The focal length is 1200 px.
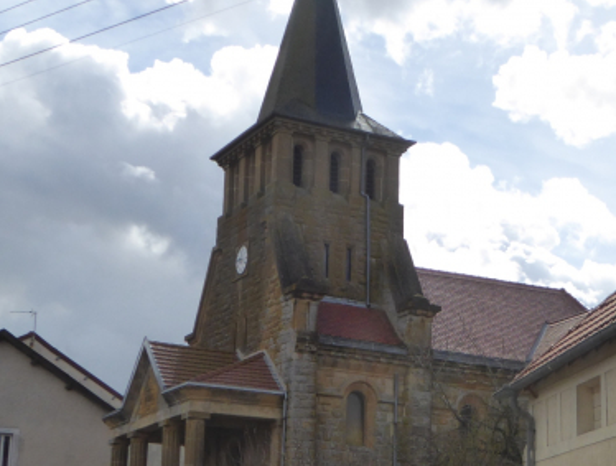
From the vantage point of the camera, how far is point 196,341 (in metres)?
45.8

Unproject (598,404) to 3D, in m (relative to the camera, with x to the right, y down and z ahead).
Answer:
(4.06, 2.39, 16.56)

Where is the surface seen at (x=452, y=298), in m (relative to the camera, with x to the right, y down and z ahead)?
(5.36, 2.44, 44.47)

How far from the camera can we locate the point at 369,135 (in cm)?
4419

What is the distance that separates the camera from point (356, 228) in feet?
141

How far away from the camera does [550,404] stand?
1797 cm

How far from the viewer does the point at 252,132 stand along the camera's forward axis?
43.9 m

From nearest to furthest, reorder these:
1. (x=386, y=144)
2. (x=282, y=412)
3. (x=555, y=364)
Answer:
1. (x=555, y=364)
2. (x=282, y=412)
3. (x=386, y=144)

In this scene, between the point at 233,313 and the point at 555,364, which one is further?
the point at 233,313

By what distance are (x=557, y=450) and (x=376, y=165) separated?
27757 millimetres

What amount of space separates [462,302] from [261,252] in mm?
8123

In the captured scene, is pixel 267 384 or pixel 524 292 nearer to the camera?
pixel 267 384

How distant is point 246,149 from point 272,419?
11.5m

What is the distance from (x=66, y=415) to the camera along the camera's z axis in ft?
146

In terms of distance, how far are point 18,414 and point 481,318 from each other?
1721cm

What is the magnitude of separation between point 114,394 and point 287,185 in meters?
18.2

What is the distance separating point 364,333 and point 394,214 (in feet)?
19.2

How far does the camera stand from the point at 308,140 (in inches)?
1704

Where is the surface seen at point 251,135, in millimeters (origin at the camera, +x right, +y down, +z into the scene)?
(-2051, -3505, 44015)

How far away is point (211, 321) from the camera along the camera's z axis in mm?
44739

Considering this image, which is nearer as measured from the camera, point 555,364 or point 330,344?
point 555,364

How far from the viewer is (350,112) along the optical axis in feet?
146

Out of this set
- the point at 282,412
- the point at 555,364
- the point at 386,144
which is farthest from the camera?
the point at 386,144
